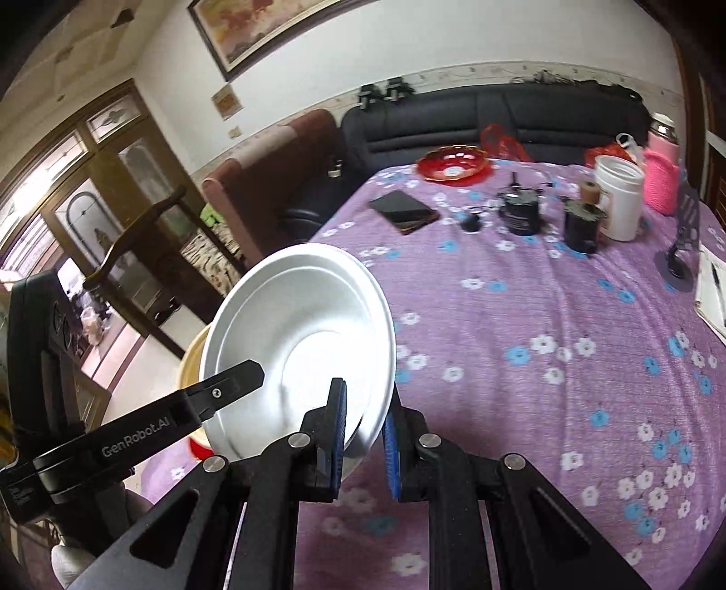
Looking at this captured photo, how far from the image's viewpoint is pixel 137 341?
237.8 cm

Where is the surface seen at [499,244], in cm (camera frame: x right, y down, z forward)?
(19.8, -9.7, 34.7)

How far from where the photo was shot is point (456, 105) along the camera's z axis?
3.347ft

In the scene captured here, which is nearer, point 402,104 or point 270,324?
point 270,324

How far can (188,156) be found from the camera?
2408 millimetres

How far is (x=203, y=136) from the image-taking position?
209.4cm

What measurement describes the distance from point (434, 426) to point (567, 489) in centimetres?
13.9

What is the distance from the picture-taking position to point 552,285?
0.880 feet

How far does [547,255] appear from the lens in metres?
0.301

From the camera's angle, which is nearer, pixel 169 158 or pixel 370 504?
pixel 370 504

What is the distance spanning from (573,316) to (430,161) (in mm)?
484

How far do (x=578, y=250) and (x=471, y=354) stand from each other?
223mm

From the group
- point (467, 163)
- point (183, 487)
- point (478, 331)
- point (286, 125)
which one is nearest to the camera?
point (183, 487)

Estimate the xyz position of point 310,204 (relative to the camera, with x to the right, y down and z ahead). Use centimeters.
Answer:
(-24.2, -55.1, 132.0)

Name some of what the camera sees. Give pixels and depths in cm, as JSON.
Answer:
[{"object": "worktop", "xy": [522, 318], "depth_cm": 26.2}]

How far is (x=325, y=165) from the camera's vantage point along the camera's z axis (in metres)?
1.553

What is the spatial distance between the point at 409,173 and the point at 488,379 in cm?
51.6

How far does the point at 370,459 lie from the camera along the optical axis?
0.227m
